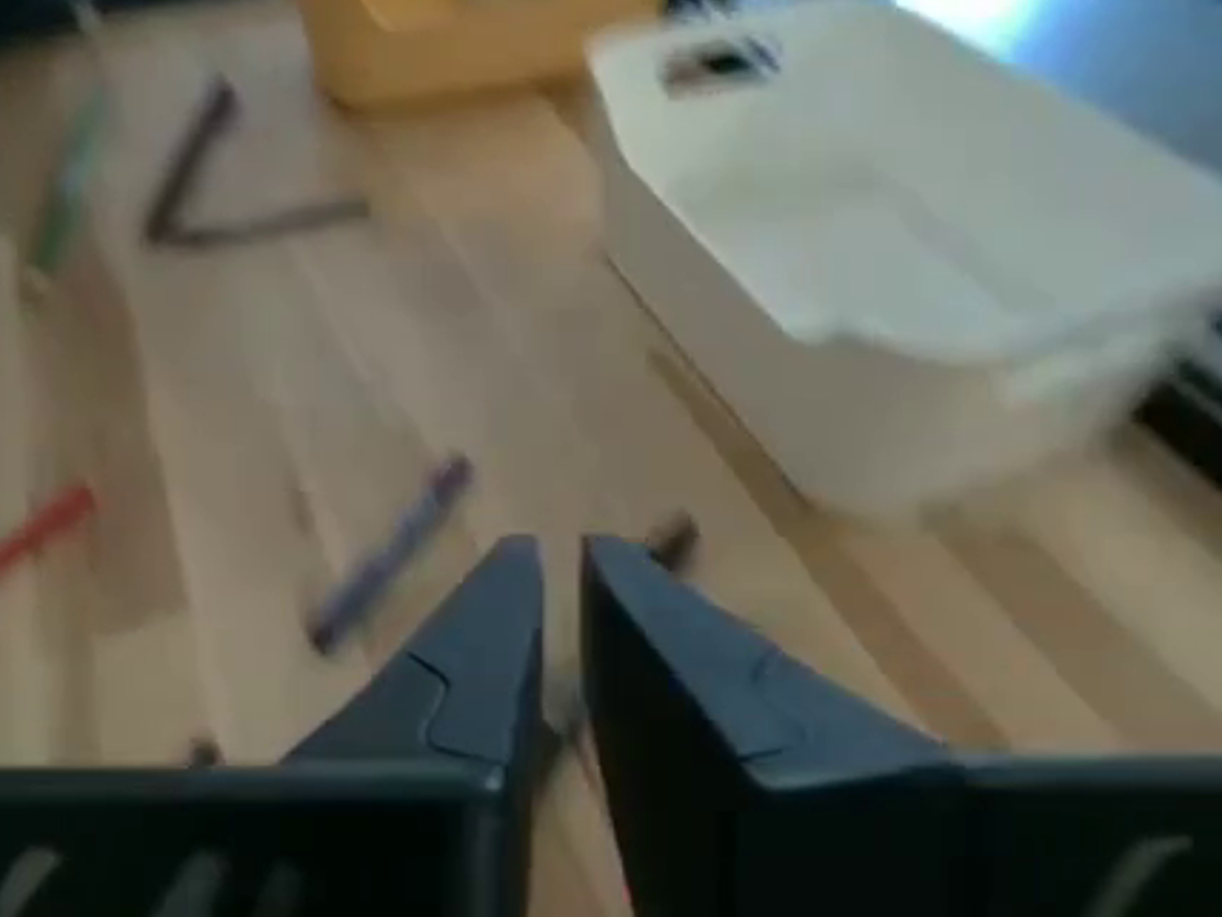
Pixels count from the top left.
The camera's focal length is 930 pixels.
breadth of the white bin located at <929, 258> (centimetres) ... 20.4
the white bin located at <929, 258> range from camera (centimetres) ... 37.3
